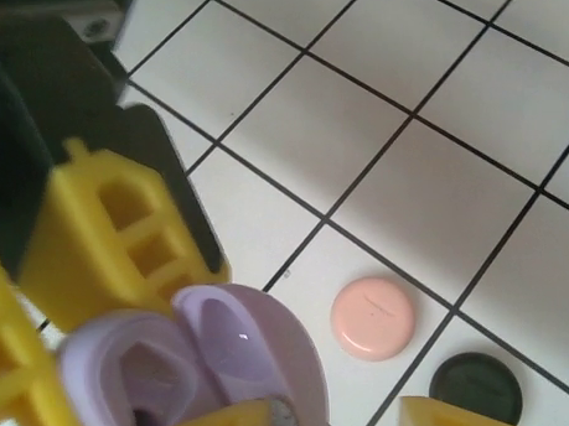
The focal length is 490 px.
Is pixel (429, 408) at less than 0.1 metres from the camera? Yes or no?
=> Yes
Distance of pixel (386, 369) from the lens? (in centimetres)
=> 27.7 centimetres
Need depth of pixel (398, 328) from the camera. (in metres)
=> 0.269 metres
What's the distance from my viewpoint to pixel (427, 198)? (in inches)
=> 12.5 inches
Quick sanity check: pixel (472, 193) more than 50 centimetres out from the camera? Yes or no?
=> No
